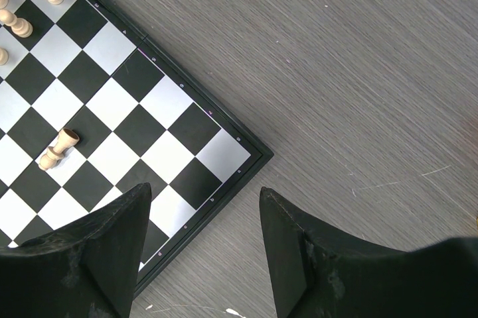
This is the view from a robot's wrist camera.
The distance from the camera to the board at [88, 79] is twenty-six centimetres.
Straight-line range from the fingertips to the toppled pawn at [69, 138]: sixteen centimetres.
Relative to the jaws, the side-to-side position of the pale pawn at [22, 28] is seventeen centimetres to the left.
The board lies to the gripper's left.
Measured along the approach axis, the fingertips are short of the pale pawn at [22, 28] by seventeen centimetres.
